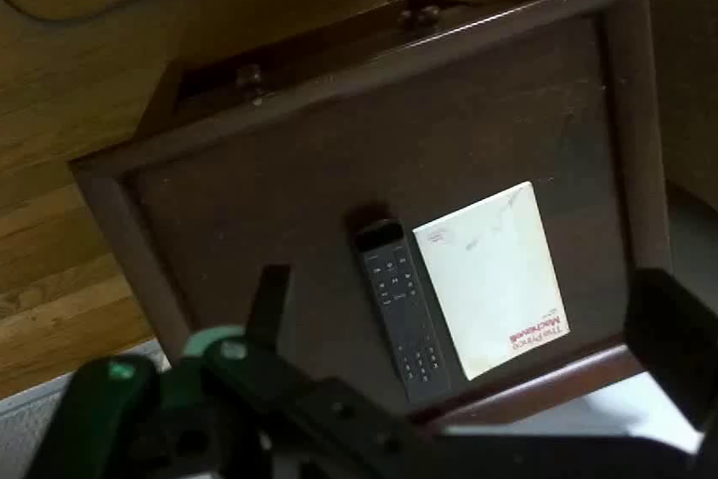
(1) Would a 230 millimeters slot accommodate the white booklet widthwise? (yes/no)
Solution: yes
